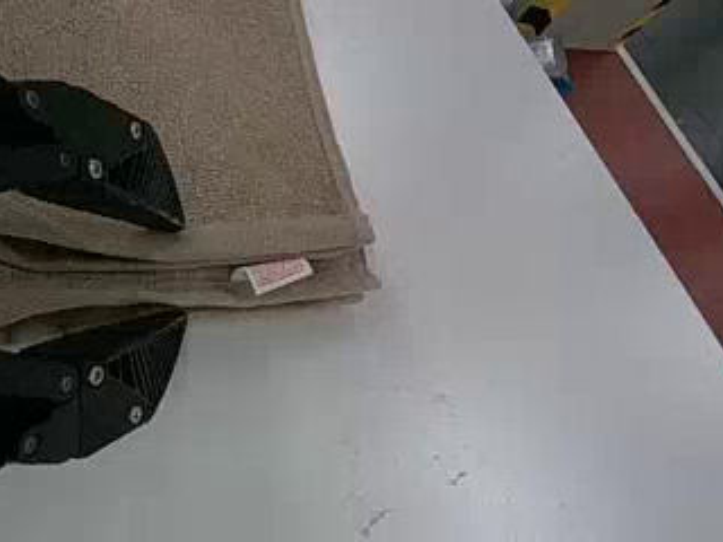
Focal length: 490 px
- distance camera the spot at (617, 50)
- ~261.0 cm
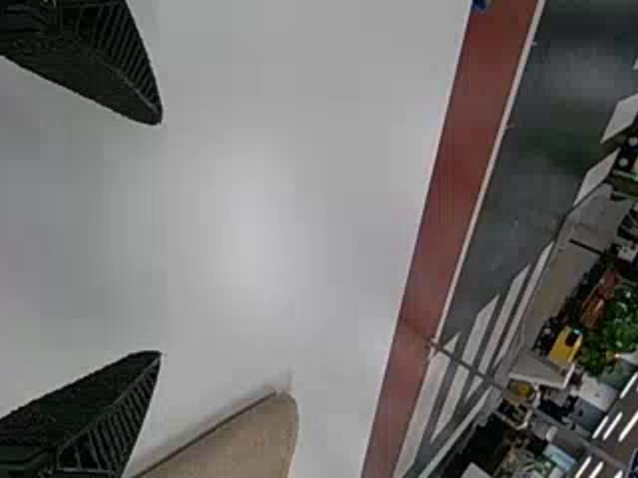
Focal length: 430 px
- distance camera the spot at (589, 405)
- ~938.4 cm
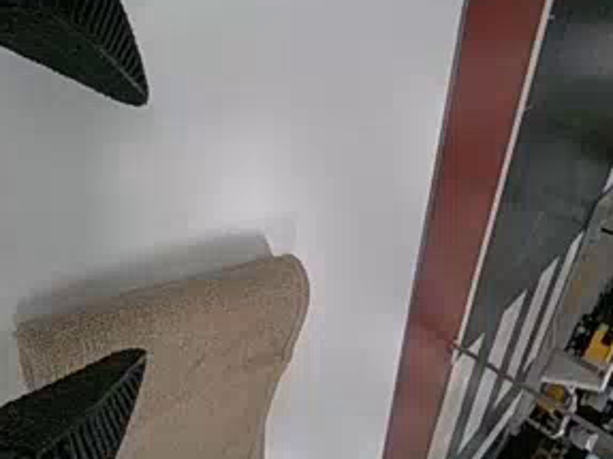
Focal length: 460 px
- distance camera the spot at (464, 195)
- ~257.9 cm
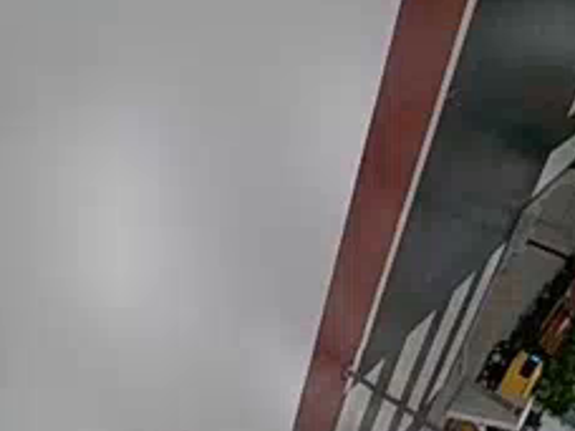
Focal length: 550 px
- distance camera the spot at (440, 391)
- ~664.9 cm
